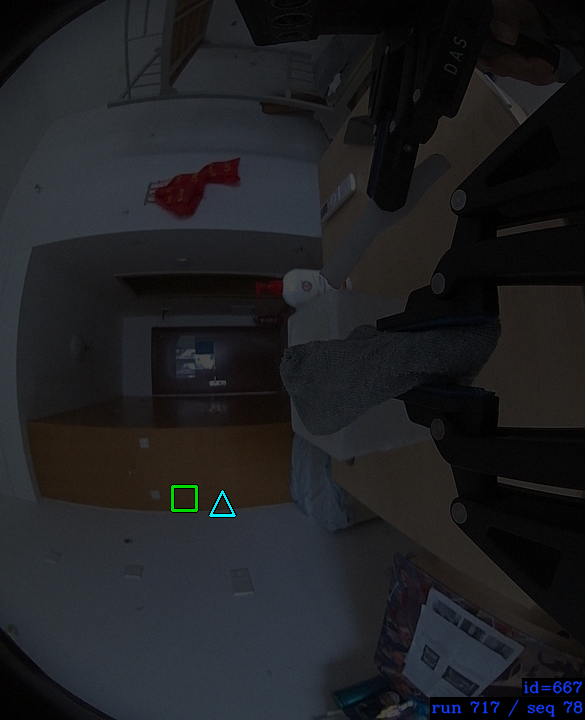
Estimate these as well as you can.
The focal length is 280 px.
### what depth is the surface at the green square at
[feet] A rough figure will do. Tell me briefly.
5 feet from the camera.

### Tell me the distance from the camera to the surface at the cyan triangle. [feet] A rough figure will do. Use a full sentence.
The surface at the cyan triangle sits about 5 feet away.

